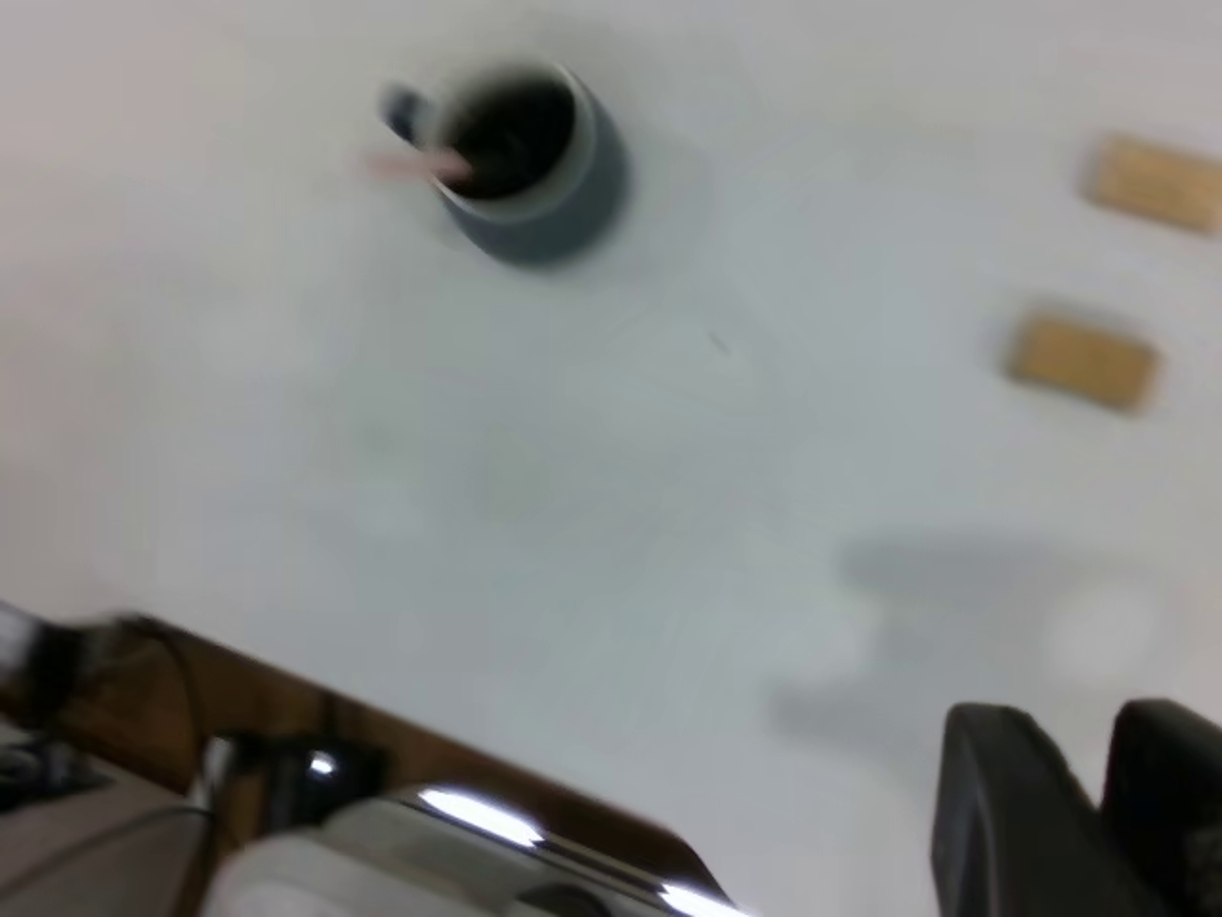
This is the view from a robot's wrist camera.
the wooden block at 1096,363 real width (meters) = 0.031
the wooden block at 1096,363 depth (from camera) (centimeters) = 55.1
